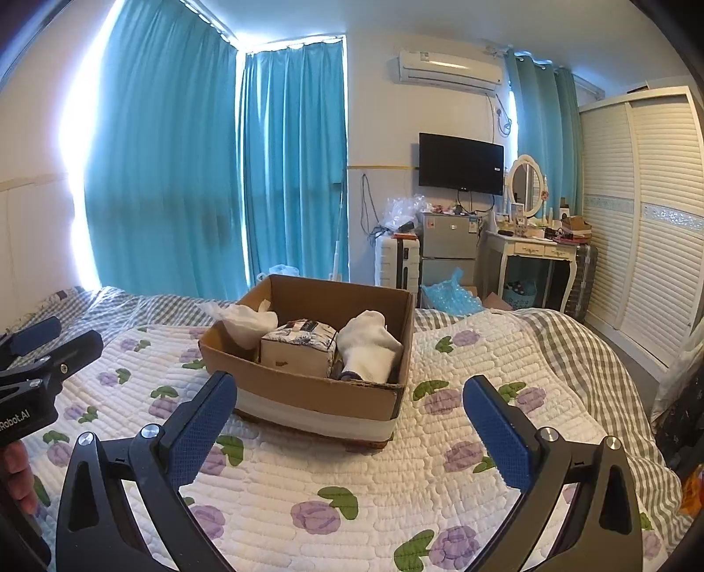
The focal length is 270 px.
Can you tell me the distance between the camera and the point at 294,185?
209.3 cm

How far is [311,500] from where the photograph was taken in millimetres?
207

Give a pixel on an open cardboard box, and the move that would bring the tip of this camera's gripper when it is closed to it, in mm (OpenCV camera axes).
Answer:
(307, 390), offset (-41, 50, 106)

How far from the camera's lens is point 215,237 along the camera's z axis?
1.769 meters

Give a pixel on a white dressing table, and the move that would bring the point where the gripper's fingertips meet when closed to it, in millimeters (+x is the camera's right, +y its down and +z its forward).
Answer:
(537, 254), offset (1350, -335, 1497)

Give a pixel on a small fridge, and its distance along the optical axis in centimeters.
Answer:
(449, 246), 174.5 centimeters

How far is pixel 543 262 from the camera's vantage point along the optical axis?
193.2cm

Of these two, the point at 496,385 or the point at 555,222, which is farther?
the point at 555,222

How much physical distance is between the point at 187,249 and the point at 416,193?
168.6 centimetres

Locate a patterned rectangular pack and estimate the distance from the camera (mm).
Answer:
[299,345], 292 mm

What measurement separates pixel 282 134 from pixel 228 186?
62.9 cm

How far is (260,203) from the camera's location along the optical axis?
2.135m

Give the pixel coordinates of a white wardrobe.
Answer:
(647,221)

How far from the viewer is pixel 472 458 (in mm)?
233

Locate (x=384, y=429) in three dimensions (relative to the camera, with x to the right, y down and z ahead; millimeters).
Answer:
(34, 135, 251)

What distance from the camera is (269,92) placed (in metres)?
1.794

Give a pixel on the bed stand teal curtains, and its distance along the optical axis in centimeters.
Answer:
[177,175], 125.2 centimeters

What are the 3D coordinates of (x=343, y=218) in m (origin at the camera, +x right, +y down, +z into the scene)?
(-0.059, -0.632, 2.181)

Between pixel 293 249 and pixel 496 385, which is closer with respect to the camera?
pixel 496 385

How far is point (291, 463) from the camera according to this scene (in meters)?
0.245

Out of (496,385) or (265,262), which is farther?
(265,262)

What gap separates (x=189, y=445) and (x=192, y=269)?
175.9 cm

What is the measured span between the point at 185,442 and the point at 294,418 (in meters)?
0.216
